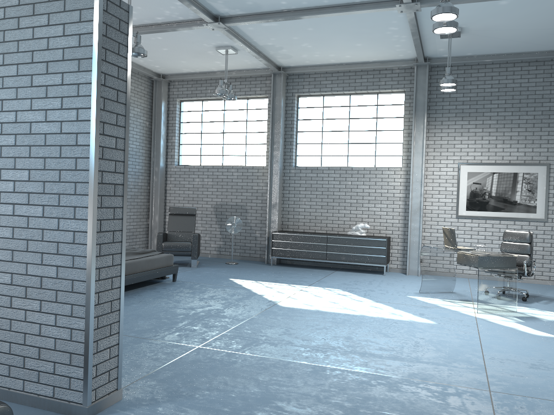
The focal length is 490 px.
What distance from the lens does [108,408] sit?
9.84ft

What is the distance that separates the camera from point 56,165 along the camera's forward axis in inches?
115

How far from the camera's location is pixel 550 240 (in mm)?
8489

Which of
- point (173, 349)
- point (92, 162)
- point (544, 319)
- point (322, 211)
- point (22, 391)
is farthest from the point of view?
point (322, 211)

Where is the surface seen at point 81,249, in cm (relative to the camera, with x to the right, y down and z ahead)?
(-114, 24, 286)

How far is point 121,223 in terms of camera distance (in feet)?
10.1

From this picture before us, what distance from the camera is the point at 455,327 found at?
5289 mm

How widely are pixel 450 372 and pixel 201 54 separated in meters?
7.38

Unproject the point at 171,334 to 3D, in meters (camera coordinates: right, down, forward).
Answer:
(-1.00, 1.21, 4.64)

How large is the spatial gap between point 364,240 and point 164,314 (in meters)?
4.67

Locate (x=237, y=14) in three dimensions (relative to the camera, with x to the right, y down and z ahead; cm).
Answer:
(-57, -282, 717)

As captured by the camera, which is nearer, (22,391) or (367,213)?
(22,391)

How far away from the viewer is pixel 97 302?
2.90 metres

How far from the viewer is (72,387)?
2.88 metres

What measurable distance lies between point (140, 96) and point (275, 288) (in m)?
5.72

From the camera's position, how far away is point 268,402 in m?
3.16

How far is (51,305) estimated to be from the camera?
294 centimetres

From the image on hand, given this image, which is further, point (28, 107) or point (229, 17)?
point (229, 17)

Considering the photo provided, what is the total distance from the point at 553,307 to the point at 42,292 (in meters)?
6.30

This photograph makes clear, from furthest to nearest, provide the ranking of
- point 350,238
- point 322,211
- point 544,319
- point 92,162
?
point 322,211
point 350,238
point 544,319
point 92,162

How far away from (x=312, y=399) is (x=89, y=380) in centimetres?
141

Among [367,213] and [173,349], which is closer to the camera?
[173,349]

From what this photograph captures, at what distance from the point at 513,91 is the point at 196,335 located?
283 inches
